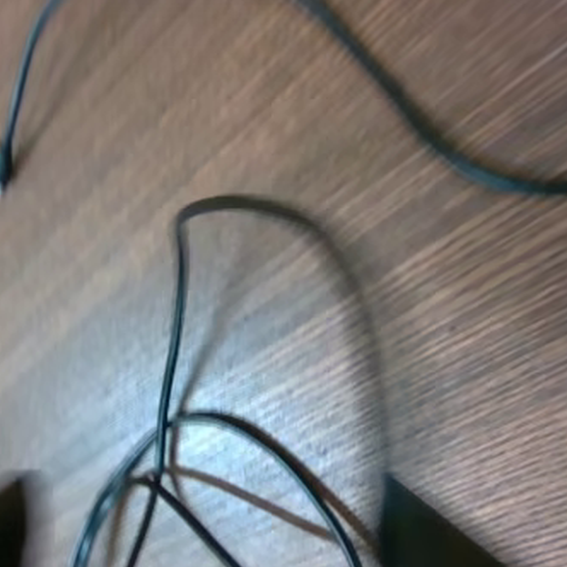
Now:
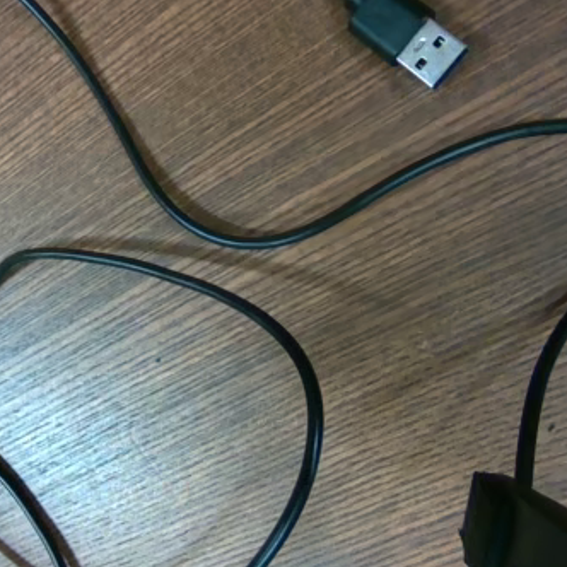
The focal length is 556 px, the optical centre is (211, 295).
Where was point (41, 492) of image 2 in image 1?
[324, 474]
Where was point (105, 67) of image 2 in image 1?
[364, 26]
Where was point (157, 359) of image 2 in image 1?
[451, 328]
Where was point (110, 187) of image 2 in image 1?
[378, 151]
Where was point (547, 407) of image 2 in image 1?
out of view
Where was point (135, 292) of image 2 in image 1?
[419, 259]
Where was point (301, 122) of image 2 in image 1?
out of view
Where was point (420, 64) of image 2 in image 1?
out of view
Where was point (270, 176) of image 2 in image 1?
out of view
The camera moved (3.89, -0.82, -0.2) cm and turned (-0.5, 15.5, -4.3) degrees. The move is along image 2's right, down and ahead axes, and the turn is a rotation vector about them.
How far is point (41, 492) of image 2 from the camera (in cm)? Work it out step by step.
In image 1: (324, 474)
Lens distortion: small
Corrected for the turn = (324, 474) rotated by (0.5, -15.5, 4.3) degrees = (159, 468)
Shift in x = 159 − 41 = 118 px
Pixels from centre = 159 − 211 = -52 px
Depth = (focal length × move right − pixels from centre × move ahead) ÷ shift = (556 × 3.89 − (-52) × (-0.2)) ÷ 118 = (2162.84 − 10.4) ÷ 118 = 2152.44 ÷ 118 = 18.2 cm
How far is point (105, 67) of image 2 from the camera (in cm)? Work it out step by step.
In image 1: (364, 26)
Lens distortion: small
Corrected for the turn = (364, 26) rotated by (0.5, -15.5, 4.3) degrees = (229, 37)
Shift in x = 229 − 105 = 124 px
Pixels from centre = 229 − 211 = 18 px
Depth = (focal length × move right − pixels from centre × move ahead) ÷ shift = (556 × 3.89 − 18 × (-0.2)) ÷ 124 = (2162.84 − (-3.6)) ÷ 124 = 2166.44 ÷ 124 = 17.5 cm
